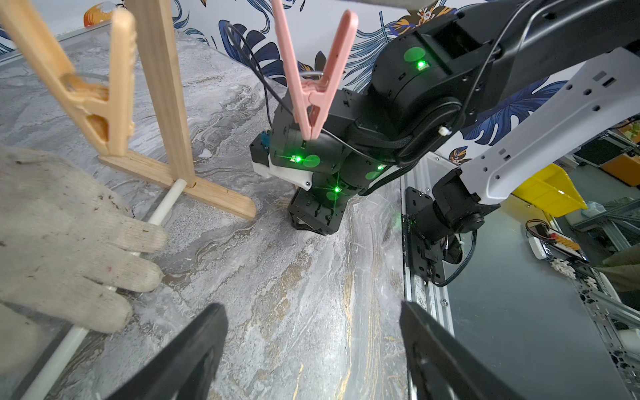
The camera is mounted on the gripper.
How much farther forward along the tool axis is the cream glove than the fingertips?
=> 8.7 cm
how much left or right till im lined up with the cream glove
=> 20.1 cm to the left
